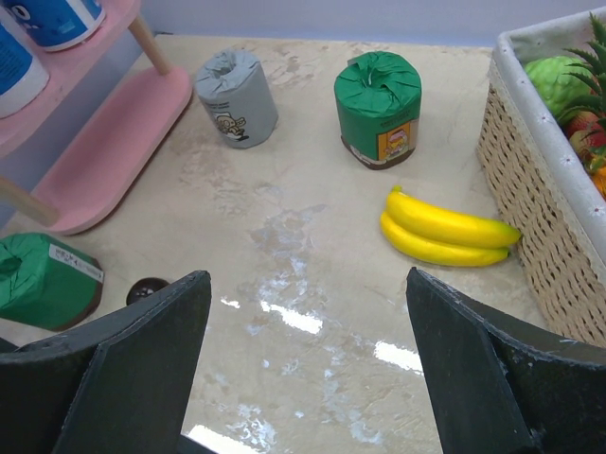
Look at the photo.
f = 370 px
**Jaw opening for the end grey roll? A rough figure will do.**
About 101 mm.

**Find the depth of the tan wicker basket at 564,269. A rough figure will do.**
About 335 mm.

**Give the 3D distance separating the end grey roll at 232,87 and the tan wicker basket at 564,269. A rough figure will do.**
About 462 mm.

**Guess the length of the end grey roll. A rough figure will do.**
About 152 mm.

